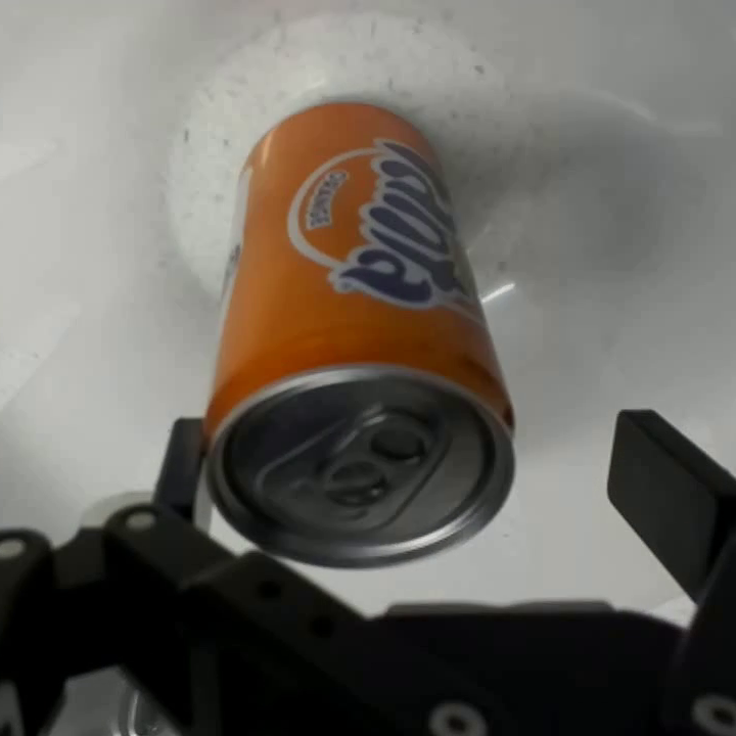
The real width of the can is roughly 50 mm.
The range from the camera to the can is 125 mm.
